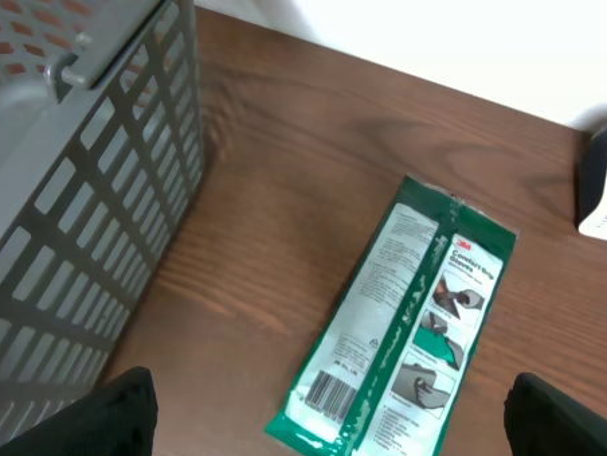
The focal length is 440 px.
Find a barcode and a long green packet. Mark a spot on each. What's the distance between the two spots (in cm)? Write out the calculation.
Barcode: at (329, 397), depth ≈ 36.3 cm
Long green packet: at (360, 419), depth ≈ 35.9 cm
Difference across the image ≈ 3.0 cm
Depth difference = 36.3 − 35.9 = 0.4 cm
Total distance = √(difference across the image² + depth difference²) = √(3.0² + 0.4²) = 3.0 cm
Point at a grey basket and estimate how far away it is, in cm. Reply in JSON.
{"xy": [40, 261], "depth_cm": 19.9}
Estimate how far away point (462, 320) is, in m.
0.42
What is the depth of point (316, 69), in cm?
52.9
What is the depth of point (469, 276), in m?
0.44
